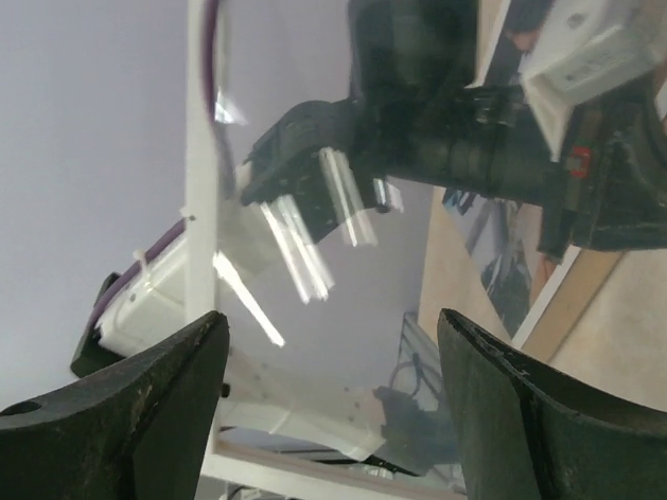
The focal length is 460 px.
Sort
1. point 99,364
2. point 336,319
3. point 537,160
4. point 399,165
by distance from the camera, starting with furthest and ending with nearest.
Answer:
point 336,319, point 99,364, point 399,165, point 537,160

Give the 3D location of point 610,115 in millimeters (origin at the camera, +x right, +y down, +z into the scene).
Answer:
(127, -62, 206)

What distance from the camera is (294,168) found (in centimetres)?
26.5

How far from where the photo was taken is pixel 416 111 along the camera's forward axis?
0.26m

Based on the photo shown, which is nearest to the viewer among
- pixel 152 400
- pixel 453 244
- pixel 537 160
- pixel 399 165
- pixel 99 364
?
pixel 152 400

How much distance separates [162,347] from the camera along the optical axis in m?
0.10

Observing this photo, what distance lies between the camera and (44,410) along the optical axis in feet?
0.23

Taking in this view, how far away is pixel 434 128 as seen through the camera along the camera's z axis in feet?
0.86

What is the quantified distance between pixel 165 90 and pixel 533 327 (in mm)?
611

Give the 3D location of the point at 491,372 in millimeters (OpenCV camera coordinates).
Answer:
(34, 26, 98)

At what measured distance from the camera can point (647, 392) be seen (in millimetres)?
322

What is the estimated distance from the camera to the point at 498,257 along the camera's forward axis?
20.77 inches

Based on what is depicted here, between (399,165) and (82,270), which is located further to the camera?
(82,270)

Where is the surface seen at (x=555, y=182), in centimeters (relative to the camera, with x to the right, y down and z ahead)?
(11.6, -3.5, 23.6)

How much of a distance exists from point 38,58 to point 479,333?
0.78 meters

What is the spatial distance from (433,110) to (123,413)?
0.753 feet

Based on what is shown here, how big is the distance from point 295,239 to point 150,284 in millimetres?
115

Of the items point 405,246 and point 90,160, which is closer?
point 90,160

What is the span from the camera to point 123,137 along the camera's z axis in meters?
0.71

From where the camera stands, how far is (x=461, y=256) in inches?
24.61

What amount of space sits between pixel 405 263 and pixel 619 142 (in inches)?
24.27

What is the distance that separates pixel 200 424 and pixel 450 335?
74 millimetres

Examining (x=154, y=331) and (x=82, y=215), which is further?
(x=82, y=215)
